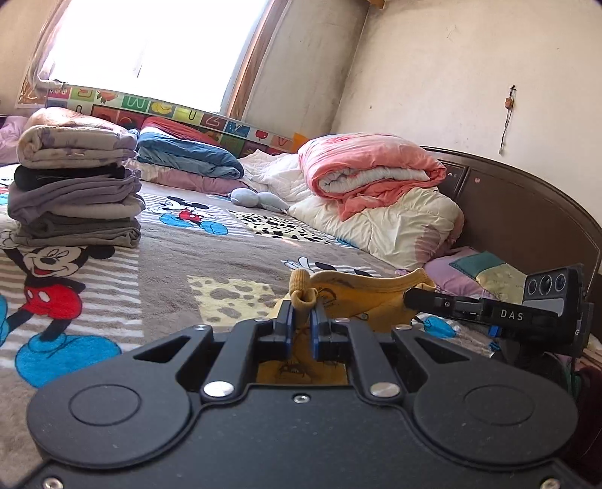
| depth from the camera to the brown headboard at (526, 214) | 89 cm |
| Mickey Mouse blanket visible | yes |
